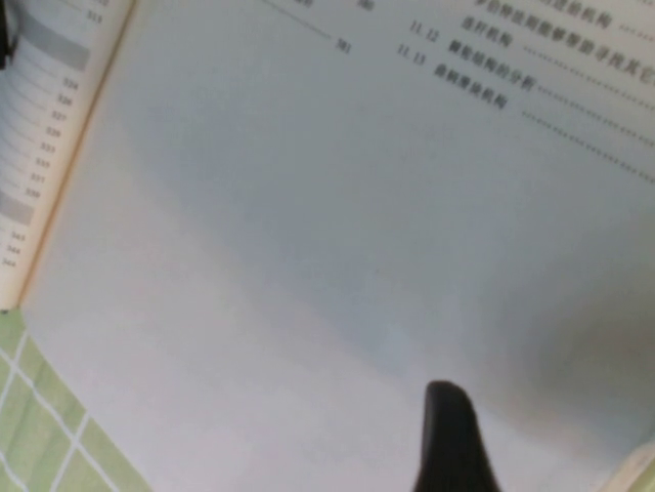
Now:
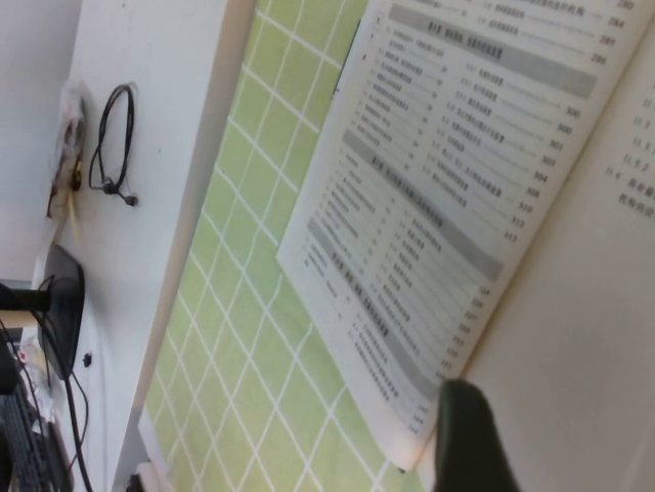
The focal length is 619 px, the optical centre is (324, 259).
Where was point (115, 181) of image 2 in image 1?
out of view
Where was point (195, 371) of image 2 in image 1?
out of view
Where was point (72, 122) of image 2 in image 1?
out of view
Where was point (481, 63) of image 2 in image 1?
out of view
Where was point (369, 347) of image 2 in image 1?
out of view
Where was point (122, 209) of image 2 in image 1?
out of view
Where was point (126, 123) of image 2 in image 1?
out of view
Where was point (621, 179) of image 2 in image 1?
out of view
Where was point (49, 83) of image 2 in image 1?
out of view
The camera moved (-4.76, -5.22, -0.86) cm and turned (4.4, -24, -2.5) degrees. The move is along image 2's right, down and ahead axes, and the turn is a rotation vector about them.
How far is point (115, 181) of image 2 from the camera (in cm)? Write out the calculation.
In image 1: out of view, so can't triangulate
Estimated depth ≈ 61.2 cm
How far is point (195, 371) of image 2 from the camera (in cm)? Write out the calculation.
In image 1: out of view, so can't triangulate
Estimated depth ≈ 45.2 cm
